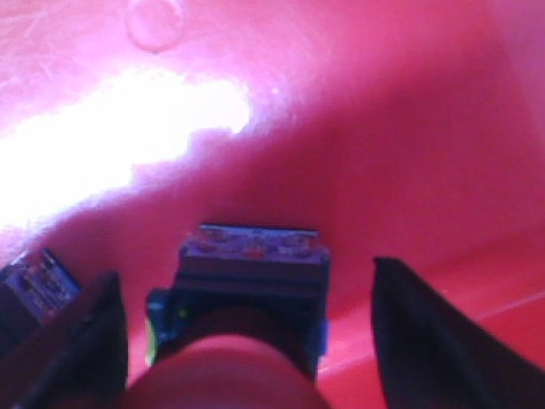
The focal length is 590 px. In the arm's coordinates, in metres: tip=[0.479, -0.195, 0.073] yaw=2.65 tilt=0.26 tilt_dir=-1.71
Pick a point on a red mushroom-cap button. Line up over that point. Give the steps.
Red mushroom-cap button: pixel (228, 386)
Going straight down, the gripper lands at: (257, 312)
Error right in the image ≈ -0.001 m
Error up in the image ≈ 0.002 m
Image right, in the arm's axes = (cos(yaw), sin(yaw)) = (cos(2.65), sin(2.65)) = (-0.882, 0.472)
Image up, in the arm's axes = (-sin(yaw), cos(yaw)) = (-0.472, -0.882)
Move = error right · image right + error up · image up = -0.001 · (-0.882, 0.472) + 0.002 · (-0.472, -0.882) = (0.000, -0.002) m
Target = tip + move = (0.479, -0.195) + (0.000, -0.002) = (0.479, -0.197) m
Length of the move = √(0.000² + (-0.002)²) = 0.002 m
Already lined up (within 0.02 m)? 0.002 < 0.02, so yes
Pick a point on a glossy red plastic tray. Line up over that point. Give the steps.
Glossy red plastic tray: pixel (342, 32)
Going straight down, the gripper lands at: (257, 312)
Error right in the image ≈ 0.019 m
Error up in the image ≈ 0.057 m
Image right, in the arm's axes = (cos(yaw), sin(yaw)) = (cos(2.65), sin(2.65)) = (-0.882, 0.472)
Image up, in the arm's axes = (-sin(yaw), cos(yaw)) = (-0.472, -0.882)
Move = error right · image right + error up · image up = 0.019 · (-0.882, 0.472) + 0.057 · (-0.472, -0.882) = (-0.044, -0.041) m
Target = tip + move = (0.479, -0.195) + (-0.044, -0.041) = (0.435, -0.236) m
Length of the move = √((-0.044)² + (-0.041)²) = 0.060 m
Already lined up (within 0.02 m)? 0.060 ≥ 0.02, so no
